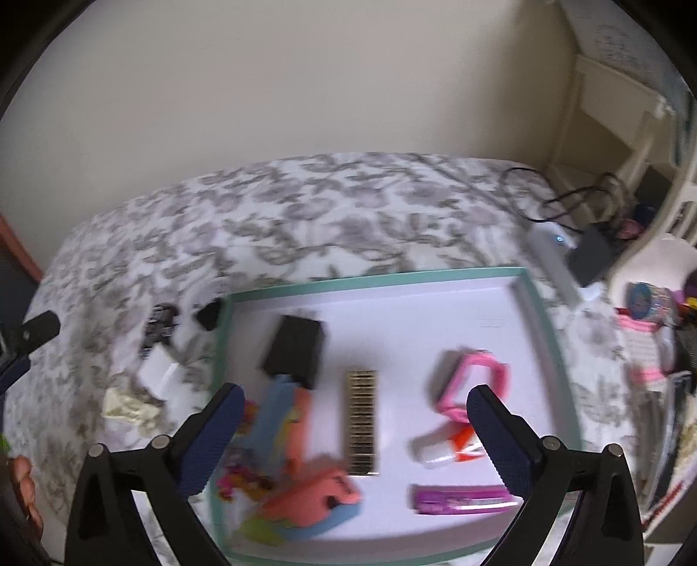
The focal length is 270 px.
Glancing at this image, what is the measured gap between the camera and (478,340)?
220 mm

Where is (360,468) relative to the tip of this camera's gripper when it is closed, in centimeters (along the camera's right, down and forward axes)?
(0.3, 7.5, 3.2)

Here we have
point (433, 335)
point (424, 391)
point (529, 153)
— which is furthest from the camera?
point (529, 153)

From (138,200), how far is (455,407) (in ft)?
2.279

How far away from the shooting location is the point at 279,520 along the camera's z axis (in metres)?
0.139

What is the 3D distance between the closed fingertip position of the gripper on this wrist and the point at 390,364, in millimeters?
92

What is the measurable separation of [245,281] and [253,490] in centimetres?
20.7

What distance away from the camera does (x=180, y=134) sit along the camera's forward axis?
36.1 cm

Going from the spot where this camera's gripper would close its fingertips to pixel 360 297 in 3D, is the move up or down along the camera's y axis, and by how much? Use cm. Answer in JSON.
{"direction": "up", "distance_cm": 4.5}

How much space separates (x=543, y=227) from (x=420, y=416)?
262 millimetres

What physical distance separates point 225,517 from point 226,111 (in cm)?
56.4

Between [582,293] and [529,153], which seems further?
[529,153]

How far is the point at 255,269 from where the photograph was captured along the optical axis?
11.04 inches

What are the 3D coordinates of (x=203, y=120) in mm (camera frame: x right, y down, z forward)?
(-277, -345, 347)

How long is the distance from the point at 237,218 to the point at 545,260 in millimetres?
400

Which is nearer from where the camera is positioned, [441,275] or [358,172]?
[441,275]

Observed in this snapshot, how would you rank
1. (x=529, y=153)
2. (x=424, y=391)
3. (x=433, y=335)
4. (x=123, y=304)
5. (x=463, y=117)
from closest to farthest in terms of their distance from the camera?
(x=424, y=391) → (x=433, y=335) → (x=123, y=304) → (x=463, y=117) → (x=529, y=153)

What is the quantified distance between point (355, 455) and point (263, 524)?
0.091 meters

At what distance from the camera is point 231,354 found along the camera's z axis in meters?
0.221

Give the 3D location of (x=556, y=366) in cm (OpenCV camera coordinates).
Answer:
(17.8, 5.2, 18.2)

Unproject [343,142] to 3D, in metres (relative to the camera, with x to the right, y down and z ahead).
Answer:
(-0.018, -0.293, 0.414)

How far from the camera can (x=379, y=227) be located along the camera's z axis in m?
0.299

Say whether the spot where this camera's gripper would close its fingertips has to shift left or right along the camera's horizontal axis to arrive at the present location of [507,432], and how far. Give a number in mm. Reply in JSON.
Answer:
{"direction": "right", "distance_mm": 49}

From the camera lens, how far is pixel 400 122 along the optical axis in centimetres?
38.2

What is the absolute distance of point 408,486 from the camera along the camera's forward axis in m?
0.164

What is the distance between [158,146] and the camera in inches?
14.53

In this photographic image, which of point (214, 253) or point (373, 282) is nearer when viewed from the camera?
point (373, 282)
